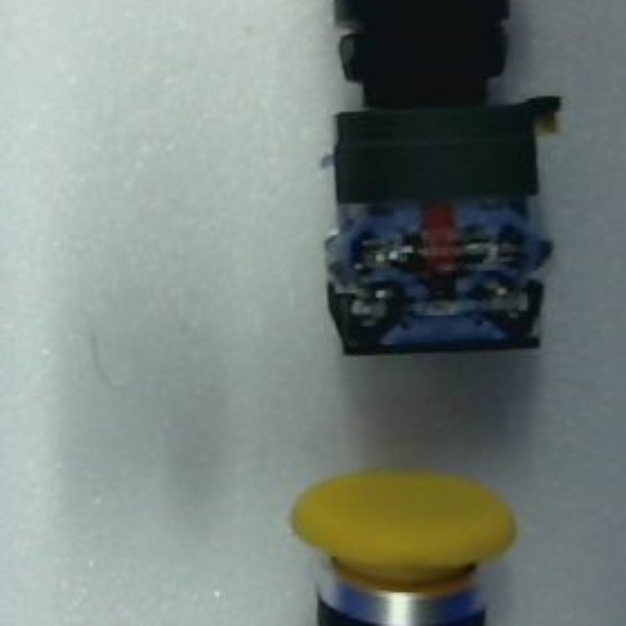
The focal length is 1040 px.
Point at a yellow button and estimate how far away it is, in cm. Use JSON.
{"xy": [396, 528], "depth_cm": 17.6}
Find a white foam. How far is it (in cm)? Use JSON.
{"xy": [139, 88], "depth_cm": 19.4}
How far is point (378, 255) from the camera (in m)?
0.166
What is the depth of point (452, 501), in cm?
18.6
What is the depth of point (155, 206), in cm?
19.5
